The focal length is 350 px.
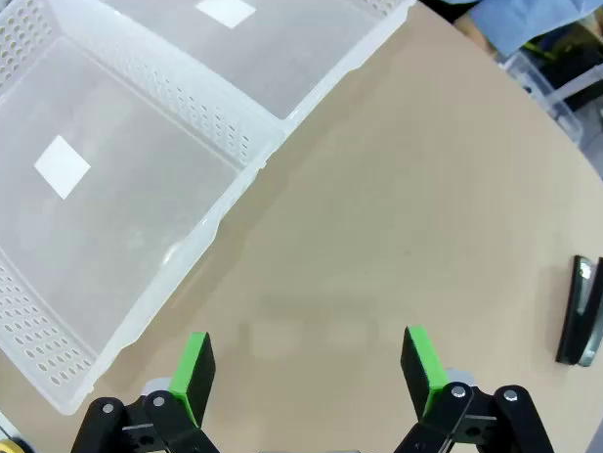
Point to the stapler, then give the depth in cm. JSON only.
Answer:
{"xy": [583, 311], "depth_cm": 27.2}

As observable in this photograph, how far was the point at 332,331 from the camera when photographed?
0.26m

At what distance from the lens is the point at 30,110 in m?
0.25

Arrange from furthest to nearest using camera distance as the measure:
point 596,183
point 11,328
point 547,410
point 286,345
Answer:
point 596,183, point 547,410, point 286,345, point 11,328

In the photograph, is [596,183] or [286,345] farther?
[596,183]

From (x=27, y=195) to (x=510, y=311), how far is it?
0.44m

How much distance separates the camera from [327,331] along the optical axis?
0.848 feet

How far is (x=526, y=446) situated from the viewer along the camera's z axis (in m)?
0.07

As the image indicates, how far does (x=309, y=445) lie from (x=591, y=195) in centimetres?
41.5

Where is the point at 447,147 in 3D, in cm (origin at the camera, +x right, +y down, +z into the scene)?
(13.3, -7.3, 30.1)

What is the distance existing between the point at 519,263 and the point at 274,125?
0.26 meters

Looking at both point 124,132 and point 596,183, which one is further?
point 596,183

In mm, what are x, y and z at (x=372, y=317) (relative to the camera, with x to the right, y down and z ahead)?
(55, 70, 265)

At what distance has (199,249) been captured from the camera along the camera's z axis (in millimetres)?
192

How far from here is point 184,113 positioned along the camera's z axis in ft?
0.82

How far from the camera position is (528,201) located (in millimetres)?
307

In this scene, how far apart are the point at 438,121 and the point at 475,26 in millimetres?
235

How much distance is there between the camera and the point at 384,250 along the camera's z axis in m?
0.28
